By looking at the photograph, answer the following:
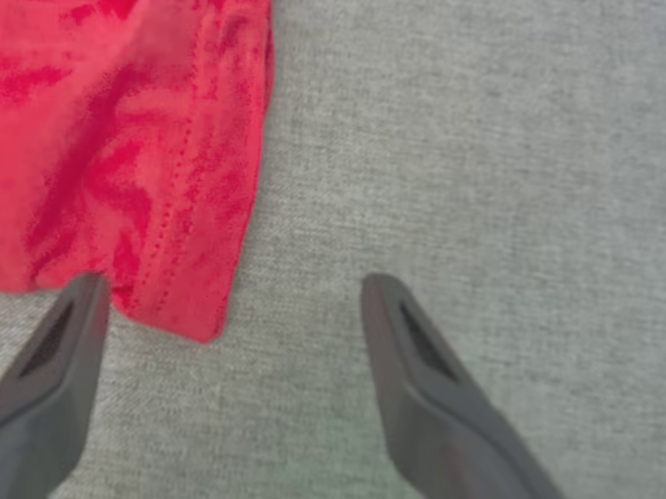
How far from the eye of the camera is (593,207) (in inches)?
6.72

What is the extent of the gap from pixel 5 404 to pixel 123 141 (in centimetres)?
7.1

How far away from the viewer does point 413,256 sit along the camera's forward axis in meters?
0.16

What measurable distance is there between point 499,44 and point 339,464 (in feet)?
0.38

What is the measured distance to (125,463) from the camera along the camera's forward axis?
13.5 cm

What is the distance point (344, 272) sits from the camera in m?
0.15

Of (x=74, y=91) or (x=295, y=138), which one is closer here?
(x=74, y=91)

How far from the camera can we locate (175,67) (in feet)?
0.43

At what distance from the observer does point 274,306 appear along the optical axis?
148mm

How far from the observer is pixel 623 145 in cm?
17.7

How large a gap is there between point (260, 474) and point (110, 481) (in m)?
0.03

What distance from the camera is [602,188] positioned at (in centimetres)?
17.3

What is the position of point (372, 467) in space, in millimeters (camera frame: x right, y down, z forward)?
(8, 49, 146)

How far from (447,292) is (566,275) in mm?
30

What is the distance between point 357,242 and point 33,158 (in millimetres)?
76

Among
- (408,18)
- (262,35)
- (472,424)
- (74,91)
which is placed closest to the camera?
(472,424)

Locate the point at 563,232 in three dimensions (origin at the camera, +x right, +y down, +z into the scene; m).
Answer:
(0.055, -0.004, 0.167)

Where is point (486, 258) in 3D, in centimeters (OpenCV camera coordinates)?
(3.6, 0.2, 16.2)

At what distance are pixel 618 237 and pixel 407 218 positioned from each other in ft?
0.17

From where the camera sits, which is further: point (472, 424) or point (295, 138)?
point (295, 138)

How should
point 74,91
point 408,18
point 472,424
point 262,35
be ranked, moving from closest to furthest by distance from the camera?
point 472,424, point 74,91, point 262,35, point 408,18

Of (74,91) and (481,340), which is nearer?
(74,91)

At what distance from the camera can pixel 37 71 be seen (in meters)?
0.13
